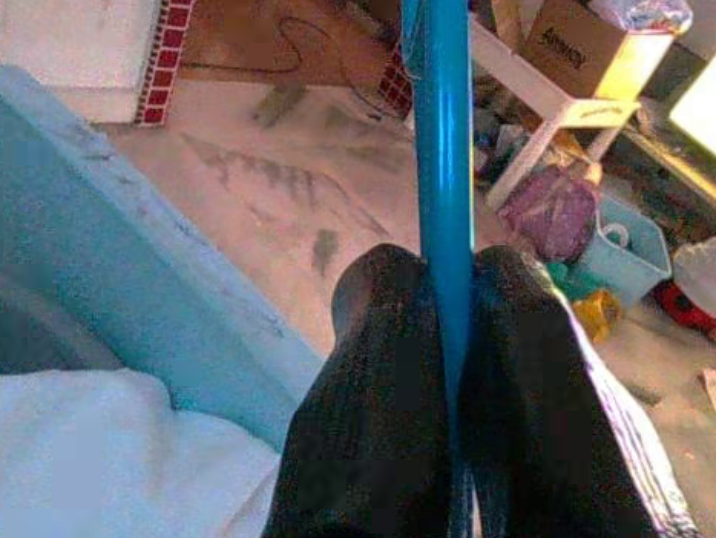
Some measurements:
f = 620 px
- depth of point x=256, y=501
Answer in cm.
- It's 25.5 cm away.
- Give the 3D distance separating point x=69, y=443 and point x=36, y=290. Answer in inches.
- Around 6.2 in, point to point.
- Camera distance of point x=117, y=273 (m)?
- Maybe 0.317 m.
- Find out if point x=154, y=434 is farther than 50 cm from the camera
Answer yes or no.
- No
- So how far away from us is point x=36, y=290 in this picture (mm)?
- It's 359 mm away.
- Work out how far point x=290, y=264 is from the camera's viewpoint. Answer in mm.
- Its depth is about 1307 mm.
